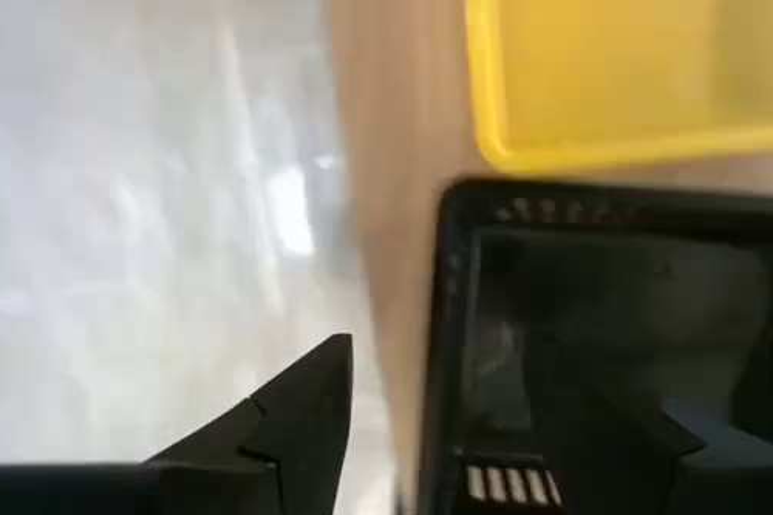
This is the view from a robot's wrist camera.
Determine the lateral and vertical displacement of the end effector required to align it with the yellow basket near 617,82 in the end effector's frame. Reply in plain English.
Answer:
The horizontal and vertical correction to target the yellow basket near 617,82 is 3.0 inches right and 2.3 inches up.
Give the horizontal offset in the image from the fingertips to the black basket near 772,271. Reply in plain English.
Answer:
The horizontal offset in the image from the tool tip to the black basket near 772,271 is 5.5 inches right.
How far ahead of the fingertips is the yellow basket near 617,82, measured along the gripper's pointing direction? Reply in plain English.
Answer:
Moving straight along its axis, the tool tip reaches the level of the yellow basket near 617,82 after 4.9 inches.
How far off is the black basket near 772,271 from whoever took this picture? Reply in plain English.
Answer:
Looking through the camera, the black basket near 772,271 is about 8.0 inches away.
